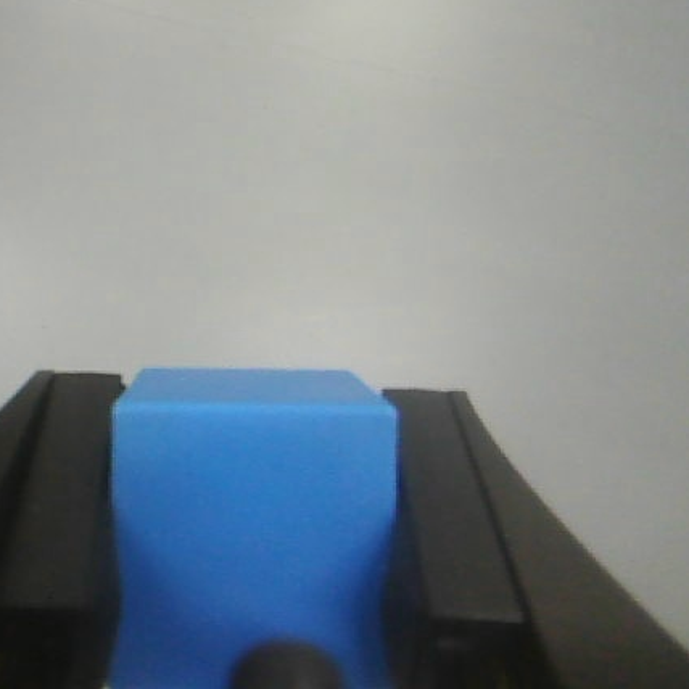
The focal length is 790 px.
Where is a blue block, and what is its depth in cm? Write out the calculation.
Position in the image: (256, 538)
Opposite edges: (114, 528), (391, 530)
Size in the image = sqrt((391 - 114)**2 + (530 - 528)**2) = 277 px
Real size ~ 3.1 cm
Distance from the camera = focal length * real size / size in the image = 790 * 3.1 / 277 = 8.8 cm
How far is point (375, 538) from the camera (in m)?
0.089
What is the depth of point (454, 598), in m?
0.074
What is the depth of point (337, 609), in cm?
9.1
